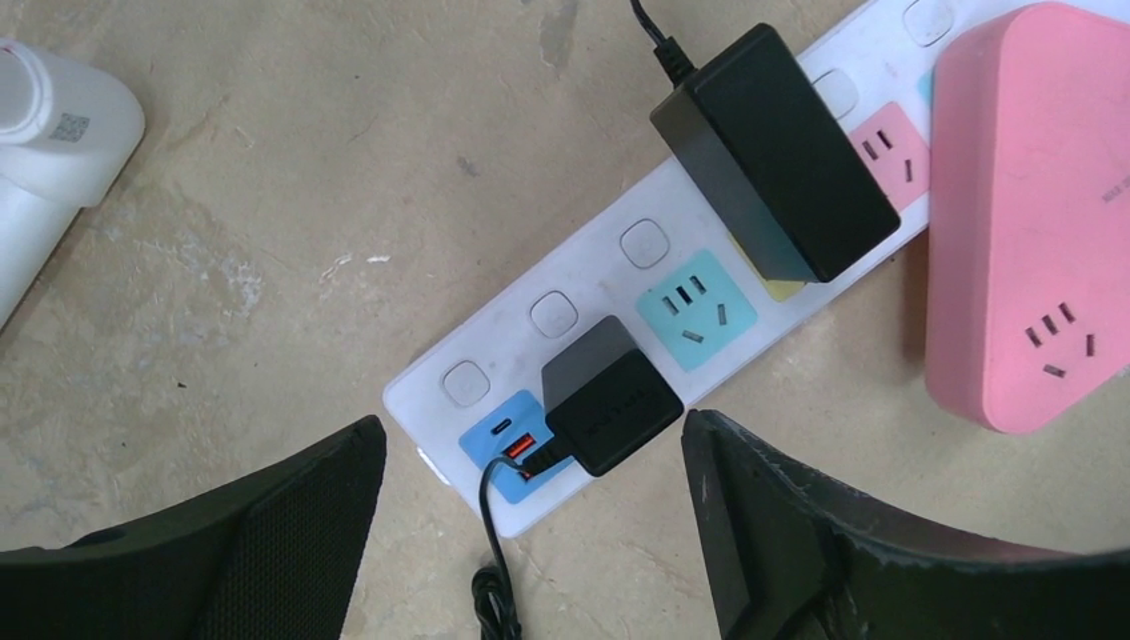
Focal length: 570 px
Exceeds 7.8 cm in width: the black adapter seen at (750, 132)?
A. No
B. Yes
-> A
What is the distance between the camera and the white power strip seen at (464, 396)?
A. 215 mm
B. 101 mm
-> A
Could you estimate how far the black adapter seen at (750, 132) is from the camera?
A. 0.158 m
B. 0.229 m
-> A
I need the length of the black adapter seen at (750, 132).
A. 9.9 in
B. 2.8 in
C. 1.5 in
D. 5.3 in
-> B
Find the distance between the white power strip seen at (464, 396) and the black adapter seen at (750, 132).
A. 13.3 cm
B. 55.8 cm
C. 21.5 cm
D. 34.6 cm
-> A
